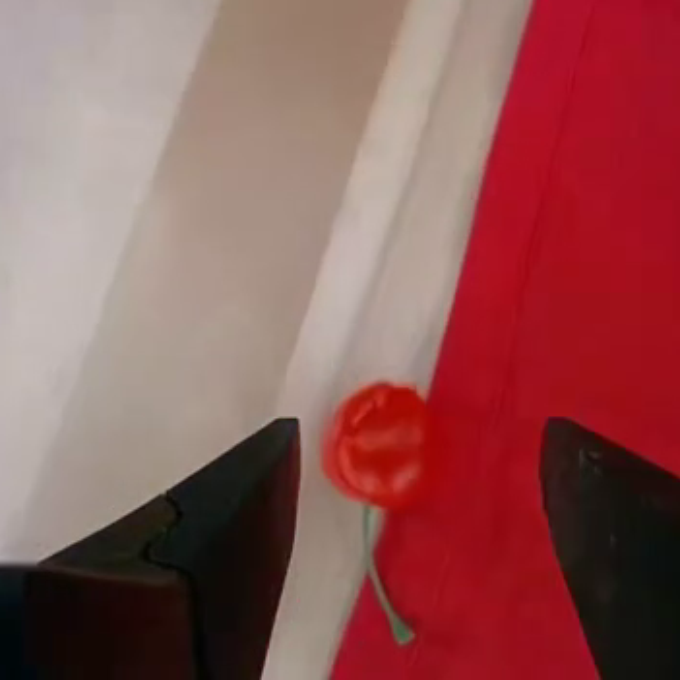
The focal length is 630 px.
breadth of the small red cherry near (x=380, y=444):
0.022 m
camera depth of the small red cherry near (x=380, y=444):
0.123 m
